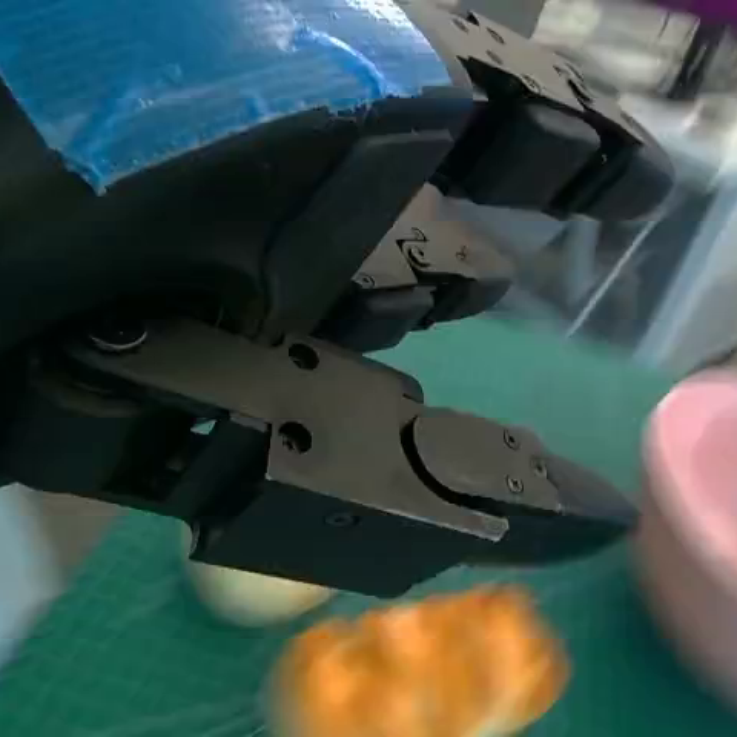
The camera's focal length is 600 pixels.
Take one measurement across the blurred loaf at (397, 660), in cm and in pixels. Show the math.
Actual span ≈ 13.4 cm
Edge pixels: (275, 660), (568, 660)
Apparent span = 568 - 275 = 293 px
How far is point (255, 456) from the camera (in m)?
0.07
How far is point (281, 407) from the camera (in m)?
0.07
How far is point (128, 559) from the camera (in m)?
0.27
